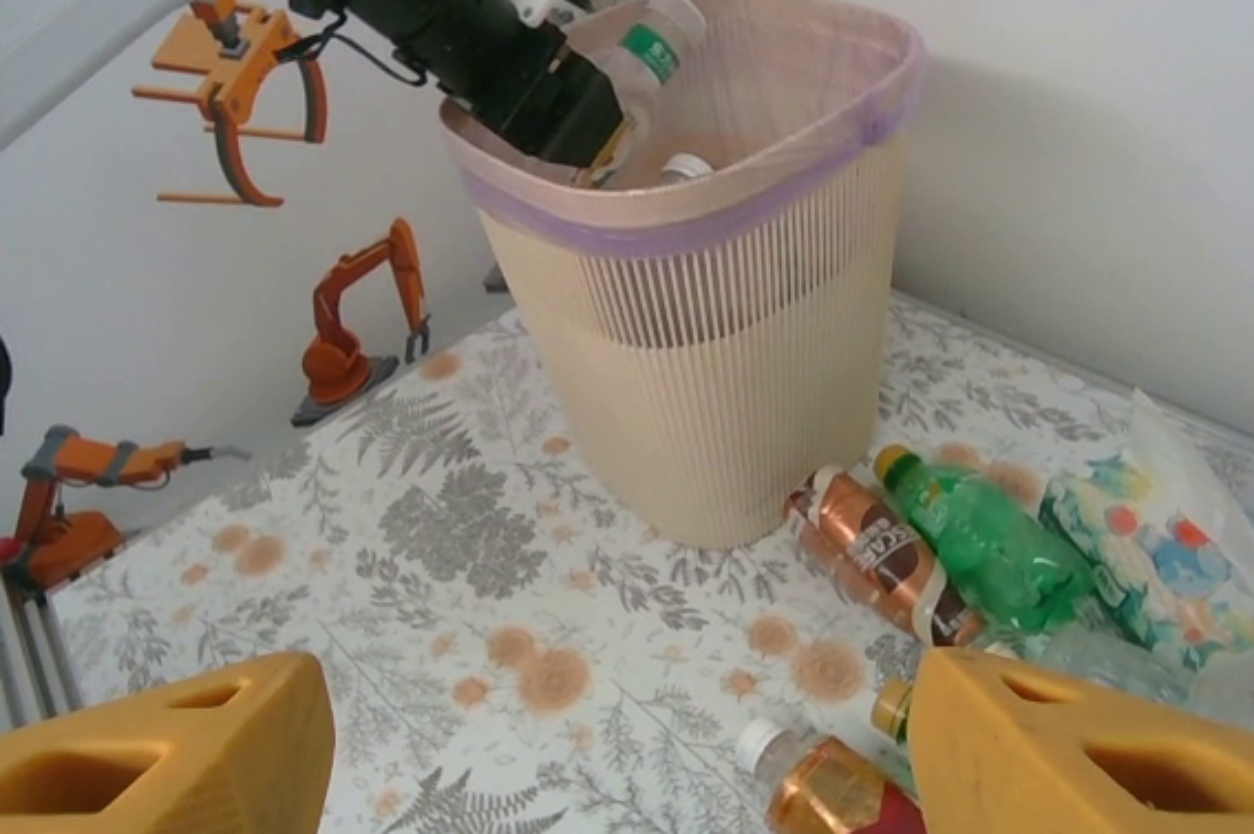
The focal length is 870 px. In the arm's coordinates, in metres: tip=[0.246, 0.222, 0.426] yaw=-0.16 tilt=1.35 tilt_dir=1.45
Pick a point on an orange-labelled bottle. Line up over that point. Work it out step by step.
Orange-labelled bottle: at (846, 810)
Where the gripper would land: below the picture
Gap right in the picture ≈ 0.049 m
Gap up in the picture ≈ 0.138 m
Picture right, in the arm's axes = (cos(yaw), sin(yaw)) = (cos(-0.16), sin(-0.16)) = (0.987, -0.159)
Picture up, in the arm's axes = (-sin(yaw), cos(yaw)) = (0.159, 0.987)
Move = gap right · picture right + gap up · picture up = 0.049 · (0.987, -0.159) + 0.138 · (0.159, 0.987) = (0.070, 0.128) m
Target = tip + move = (0.246, 0.222) + (0.070, 0.128) = (0.316, 0.350) m
Distance to move = √(0.070² + 0.128²) = 0.146 m
Lined up already (within 0.02 m)? 0.146 ≥ 0.02, so no
